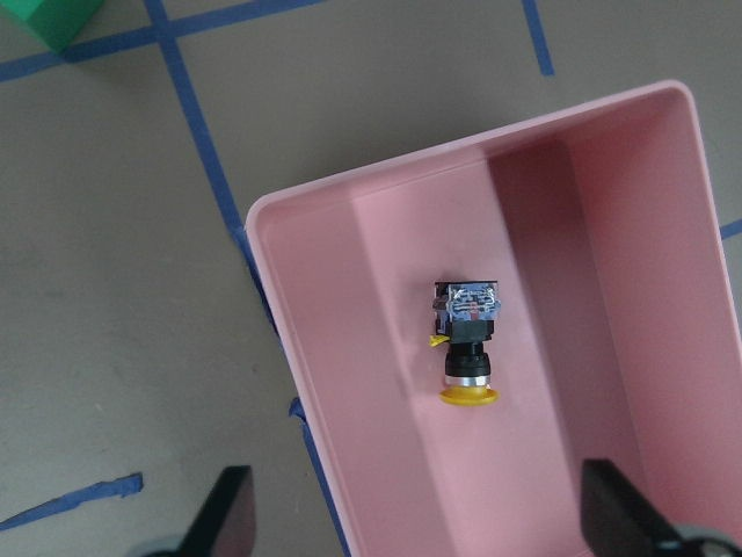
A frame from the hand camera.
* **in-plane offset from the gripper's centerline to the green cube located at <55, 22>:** left: 6.9 in; up: 6.9 in
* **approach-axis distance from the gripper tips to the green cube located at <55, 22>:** 5.1 in
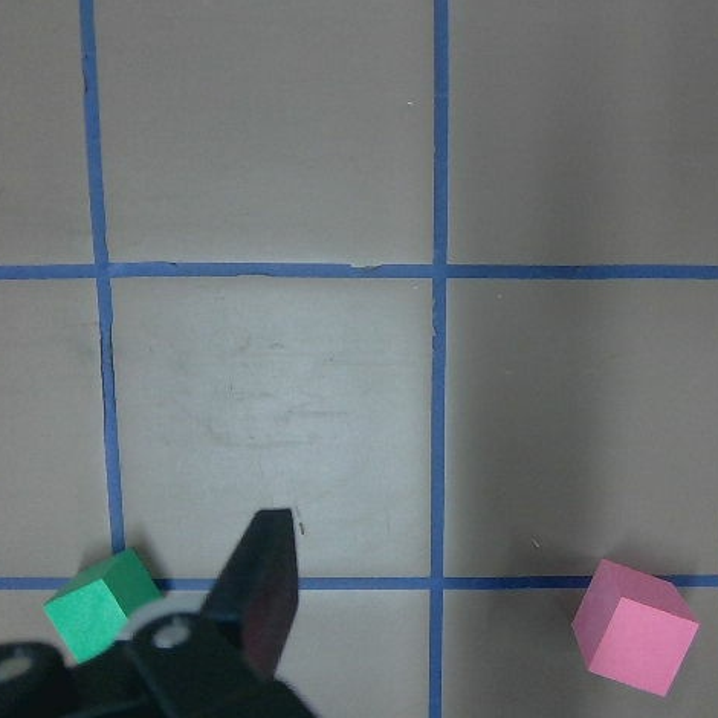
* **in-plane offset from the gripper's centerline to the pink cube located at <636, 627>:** right: 4.1 in; down: 8.5 in
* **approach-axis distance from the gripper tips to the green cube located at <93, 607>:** 11.3 in
